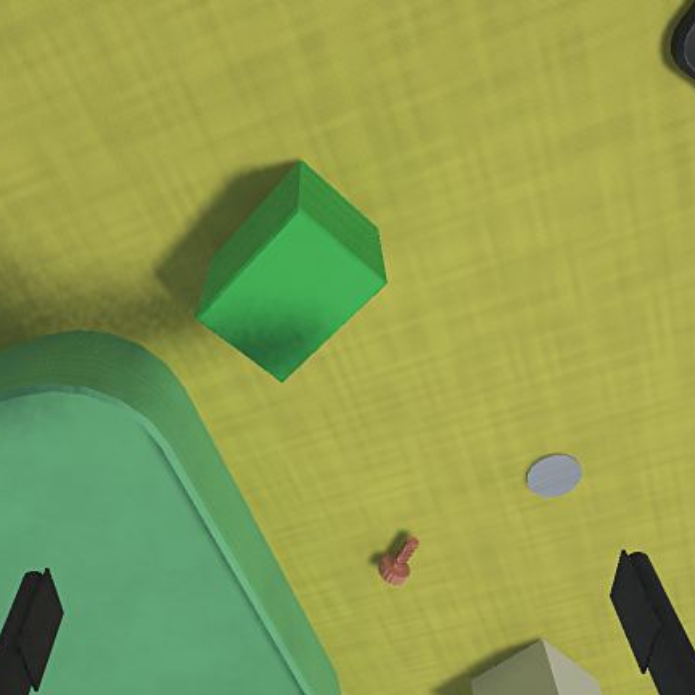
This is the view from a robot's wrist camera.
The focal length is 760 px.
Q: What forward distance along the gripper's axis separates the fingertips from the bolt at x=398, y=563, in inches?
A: roughly 5.9 in
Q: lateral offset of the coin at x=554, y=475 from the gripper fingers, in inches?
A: right: 4.0 in
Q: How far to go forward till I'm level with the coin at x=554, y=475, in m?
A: roughly 0.157 m
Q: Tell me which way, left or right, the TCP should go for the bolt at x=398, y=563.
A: right
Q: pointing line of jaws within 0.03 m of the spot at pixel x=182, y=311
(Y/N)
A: N
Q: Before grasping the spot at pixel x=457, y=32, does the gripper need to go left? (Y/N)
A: N
